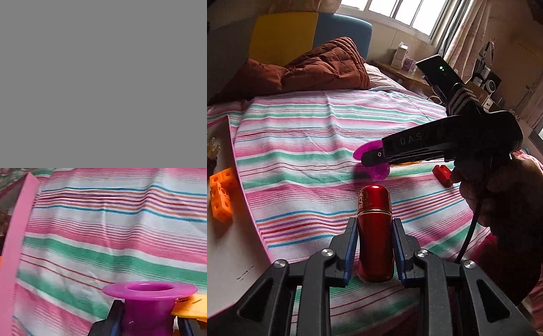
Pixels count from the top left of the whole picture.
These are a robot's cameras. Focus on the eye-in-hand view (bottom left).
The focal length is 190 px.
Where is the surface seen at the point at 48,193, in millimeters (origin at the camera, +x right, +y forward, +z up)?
(-87, 276, 86)

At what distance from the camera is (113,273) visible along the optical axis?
0.17 meters

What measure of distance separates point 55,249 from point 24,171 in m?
0.28

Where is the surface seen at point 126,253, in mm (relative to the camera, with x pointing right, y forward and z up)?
(20, 167, -1)

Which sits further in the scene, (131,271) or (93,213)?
(93,213)

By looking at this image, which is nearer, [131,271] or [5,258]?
[131,271]

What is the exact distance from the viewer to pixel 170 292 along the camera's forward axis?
0.09 metres

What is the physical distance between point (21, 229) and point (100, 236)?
136 millimetres

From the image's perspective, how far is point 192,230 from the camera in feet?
0.49

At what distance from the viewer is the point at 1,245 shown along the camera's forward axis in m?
0.27

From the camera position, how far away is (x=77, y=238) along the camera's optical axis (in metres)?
0.21

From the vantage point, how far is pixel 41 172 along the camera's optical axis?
33.7 centimetres

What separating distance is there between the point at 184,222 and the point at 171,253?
0.03m

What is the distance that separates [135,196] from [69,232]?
8.3 centimetres

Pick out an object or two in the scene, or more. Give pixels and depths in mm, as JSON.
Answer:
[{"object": "upright purple cup", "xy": [149, 317], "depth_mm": 97}]

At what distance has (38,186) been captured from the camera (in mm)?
307

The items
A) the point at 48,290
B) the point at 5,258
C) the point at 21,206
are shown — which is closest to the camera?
the point at 48,290

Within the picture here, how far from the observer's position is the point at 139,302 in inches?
3.79
